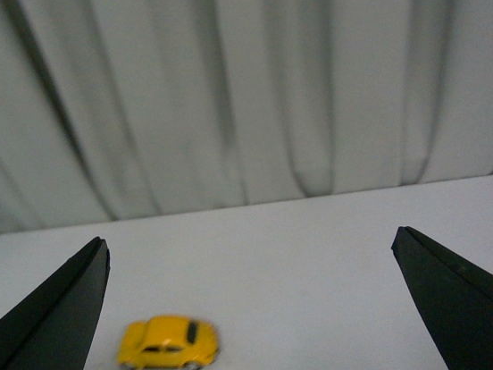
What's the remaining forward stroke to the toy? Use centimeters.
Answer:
14.0
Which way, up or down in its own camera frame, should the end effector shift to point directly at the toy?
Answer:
down
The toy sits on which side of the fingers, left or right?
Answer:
left
